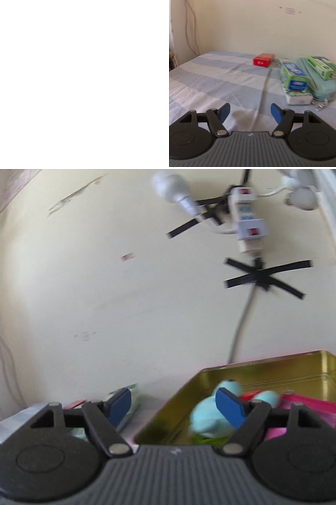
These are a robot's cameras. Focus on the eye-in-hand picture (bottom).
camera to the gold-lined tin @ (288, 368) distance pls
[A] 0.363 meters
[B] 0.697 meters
[A]
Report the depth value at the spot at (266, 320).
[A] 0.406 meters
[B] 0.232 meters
[A]
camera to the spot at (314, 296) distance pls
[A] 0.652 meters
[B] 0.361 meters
[B]
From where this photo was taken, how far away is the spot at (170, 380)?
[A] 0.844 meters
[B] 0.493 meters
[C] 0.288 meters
[B]
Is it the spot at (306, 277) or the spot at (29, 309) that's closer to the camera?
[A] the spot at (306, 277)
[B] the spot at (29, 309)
[A]
